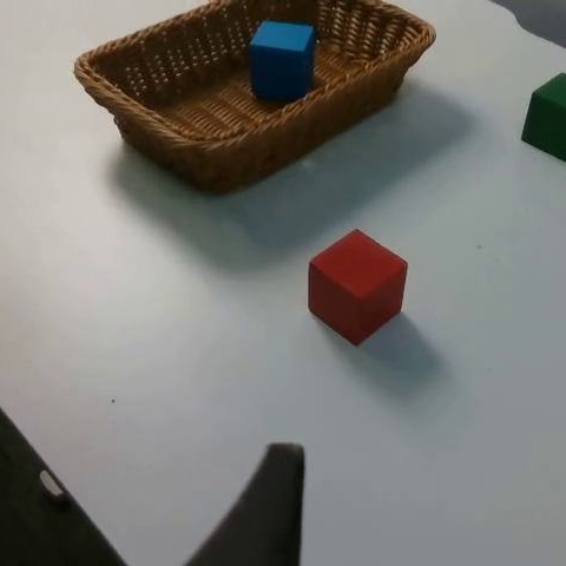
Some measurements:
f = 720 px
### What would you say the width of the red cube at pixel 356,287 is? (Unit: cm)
Approx. 7.4 cm

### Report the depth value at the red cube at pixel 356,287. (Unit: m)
Approx. 0.470 m

